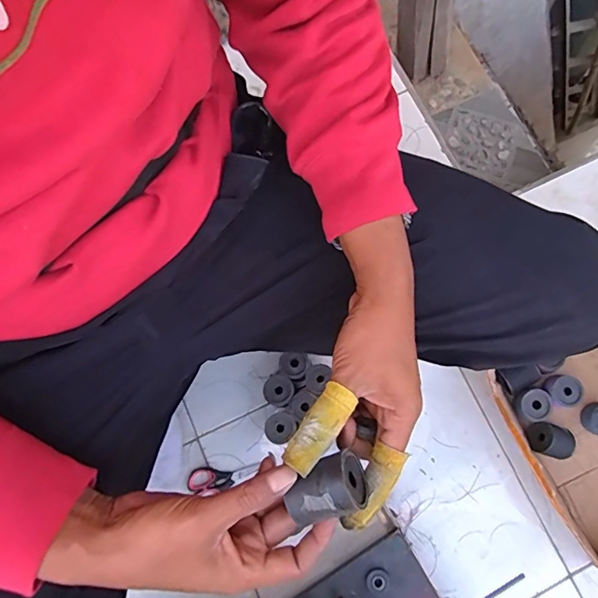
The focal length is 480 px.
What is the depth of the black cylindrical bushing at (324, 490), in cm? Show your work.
Edges: (284, 505), (364, 470)
True size ≈ 6.4 cm
Apparent size = sqrt((364 - 284)^2 + (505 - 470)^2) = 87 px
Depth = focal length * true size / apparent size = 480 * 6.4 / 87 = 35.3 cm
